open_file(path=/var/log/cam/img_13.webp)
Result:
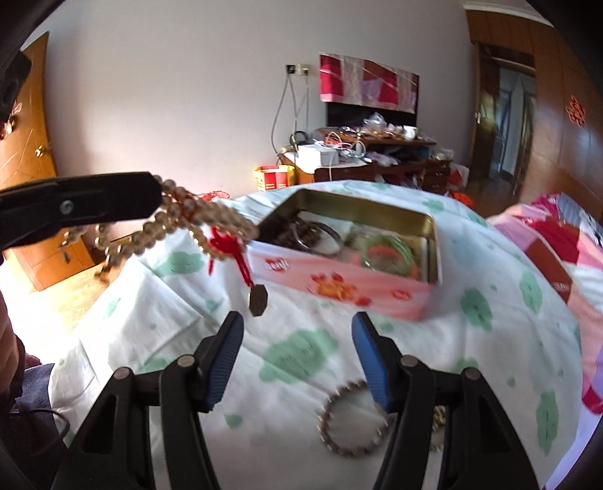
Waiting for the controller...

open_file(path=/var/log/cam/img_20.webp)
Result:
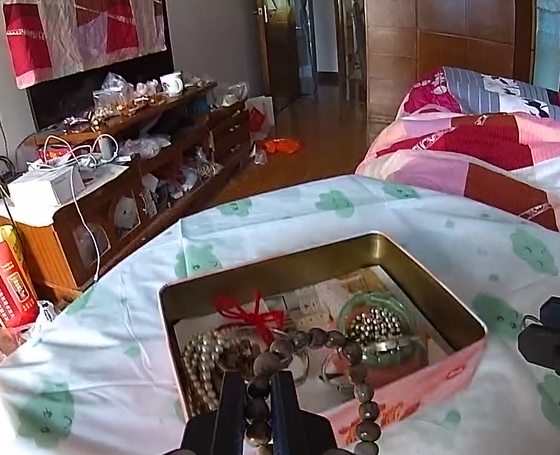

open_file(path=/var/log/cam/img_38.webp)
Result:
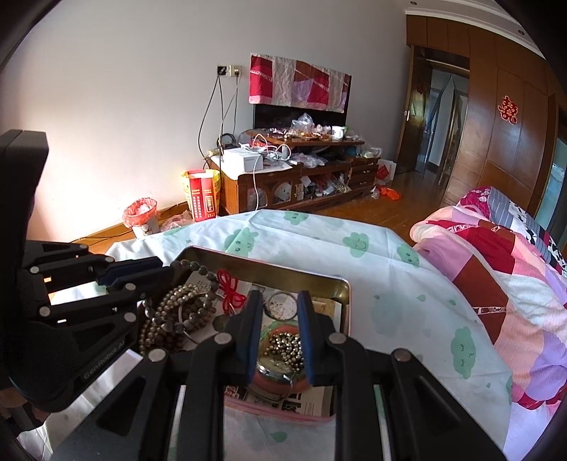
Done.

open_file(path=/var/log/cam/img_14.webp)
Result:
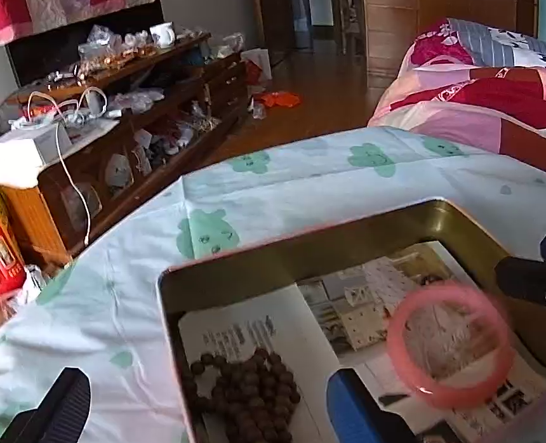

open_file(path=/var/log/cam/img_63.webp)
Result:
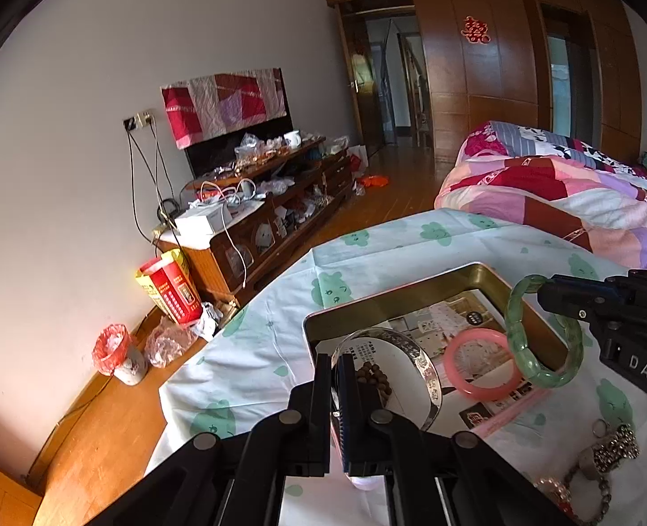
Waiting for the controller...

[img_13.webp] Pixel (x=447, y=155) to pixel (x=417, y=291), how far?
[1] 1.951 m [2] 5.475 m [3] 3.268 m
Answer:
1
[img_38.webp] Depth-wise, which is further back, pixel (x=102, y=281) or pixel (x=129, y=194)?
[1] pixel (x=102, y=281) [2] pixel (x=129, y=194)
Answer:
2
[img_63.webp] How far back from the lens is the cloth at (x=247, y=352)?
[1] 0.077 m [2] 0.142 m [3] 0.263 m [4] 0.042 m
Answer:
3
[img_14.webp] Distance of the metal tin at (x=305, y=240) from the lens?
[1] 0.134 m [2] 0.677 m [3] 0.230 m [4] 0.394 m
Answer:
3
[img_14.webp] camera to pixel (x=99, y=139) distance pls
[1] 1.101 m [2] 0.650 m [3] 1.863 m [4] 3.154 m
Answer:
1
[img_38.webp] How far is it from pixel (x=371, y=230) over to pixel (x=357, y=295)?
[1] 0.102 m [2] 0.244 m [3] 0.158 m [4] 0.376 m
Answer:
3
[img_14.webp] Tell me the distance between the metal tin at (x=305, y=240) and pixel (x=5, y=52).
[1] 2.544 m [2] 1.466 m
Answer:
2
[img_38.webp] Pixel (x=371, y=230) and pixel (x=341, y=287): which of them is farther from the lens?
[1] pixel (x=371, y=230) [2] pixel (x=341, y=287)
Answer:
1
